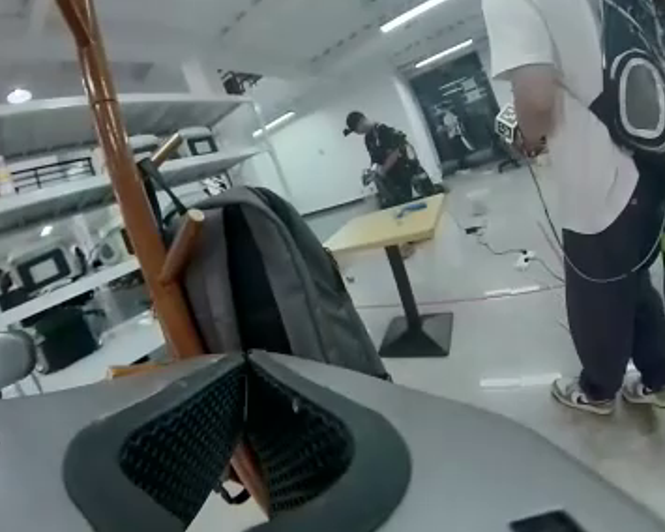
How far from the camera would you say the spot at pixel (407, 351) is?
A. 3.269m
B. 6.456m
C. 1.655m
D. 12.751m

C

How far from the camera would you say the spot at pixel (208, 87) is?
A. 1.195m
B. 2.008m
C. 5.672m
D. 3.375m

B

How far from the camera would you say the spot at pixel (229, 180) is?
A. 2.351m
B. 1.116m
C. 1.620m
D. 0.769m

A

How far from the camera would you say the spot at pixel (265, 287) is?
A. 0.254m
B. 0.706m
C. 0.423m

A

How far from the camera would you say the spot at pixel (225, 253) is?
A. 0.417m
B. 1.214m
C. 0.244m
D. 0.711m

C

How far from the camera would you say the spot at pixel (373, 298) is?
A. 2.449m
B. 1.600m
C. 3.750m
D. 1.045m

A

